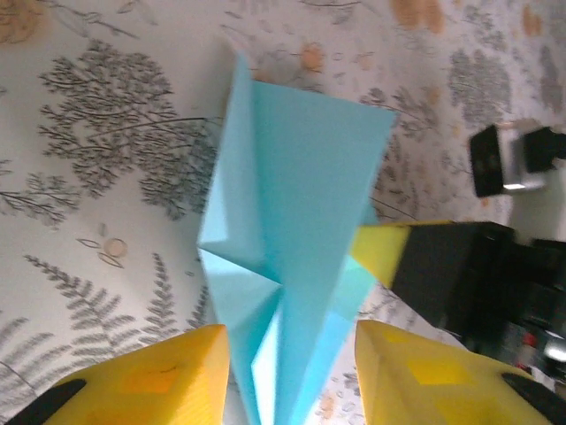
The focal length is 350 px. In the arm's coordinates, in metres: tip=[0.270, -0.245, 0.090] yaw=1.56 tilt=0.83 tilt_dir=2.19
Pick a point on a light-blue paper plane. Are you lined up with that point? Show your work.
Light-blue paper plane: at (302, 152)
Spot straight below the gripper: (178, 292)
Error right in the picture ≈ 0.041 m
Error up in the picture ≈ 0.060 m
Picture right, in the arm's axes = (cos(yaw), sin(yaw)) = (cos(1.56), sin(1.56)) = (0.011, 1.000)
Picture up, in the arm's axes = (-sin(yaw), cos(yaw)) = (-1.000, 0.011)
Move = error right * picture right + error up * picture up = 0.041 * (0.011, 1.000) + 0.060 * (-1.000, 0.011) = (-0.060, 0.042) m
Goal = tip + move = (0.270, -0.245) + (-0.060, 0.042) = (0.210, -0.203) m
Length of the move = sqrt((-0.060)^2 + 0.042^2) = 0.073 m
Lined up (within 0.02 m)? 0.073 >= 0.02, so no
